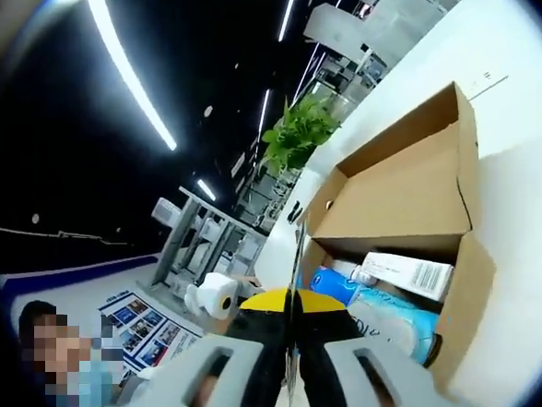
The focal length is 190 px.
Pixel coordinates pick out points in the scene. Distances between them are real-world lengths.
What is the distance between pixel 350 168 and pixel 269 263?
90.4cm

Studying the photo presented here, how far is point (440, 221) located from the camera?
9.6cm

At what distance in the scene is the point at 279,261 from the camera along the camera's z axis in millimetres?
913

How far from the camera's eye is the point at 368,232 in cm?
18.5

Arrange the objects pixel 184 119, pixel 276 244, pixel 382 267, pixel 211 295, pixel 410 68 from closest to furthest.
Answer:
pixel 382 267 < pixel 211 295 < pixel 410 68 < pixel 276 244 < pixel 184 119

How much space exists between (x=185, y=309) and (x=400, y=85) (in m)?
3.008

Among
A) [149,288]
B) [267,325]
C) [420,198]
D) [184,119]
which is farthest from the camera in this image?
[184,119]

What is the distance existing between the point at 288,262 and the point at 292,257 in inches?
1.20

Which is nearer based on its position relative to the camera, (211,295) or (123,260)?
(211,295)

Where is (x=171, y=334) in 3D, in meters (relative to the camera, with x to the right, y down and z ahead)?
(-1.087, 1.382, 1.515)

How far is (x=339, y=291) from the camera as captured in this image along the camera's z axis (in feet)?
0.747

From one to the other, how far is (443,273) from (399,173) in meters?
0.145

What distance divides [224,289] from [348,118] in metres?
1.156

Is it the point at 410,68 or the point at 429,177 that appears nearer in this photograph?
the point at 429,177

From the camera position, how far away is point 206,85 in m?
2.479

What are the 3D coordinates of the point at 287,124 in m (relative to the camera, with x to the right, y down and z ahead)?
(0.059, -0.304, 0.699)

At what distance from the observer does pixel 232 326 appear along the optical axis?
0.217 feet

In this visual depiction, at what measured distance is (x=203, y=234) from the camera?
2.501m

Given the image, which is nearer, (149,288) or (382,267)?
(382,267)

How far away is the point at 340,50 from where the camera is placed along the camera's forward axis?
3535 millimetres

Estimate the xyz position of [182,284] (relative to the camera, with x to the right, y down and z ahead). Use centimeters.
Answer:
(-128.1, 115.5, 240.7)

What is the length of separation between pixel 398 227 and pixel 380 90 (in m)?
0.850

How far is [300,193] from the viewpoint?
1366 millimetres
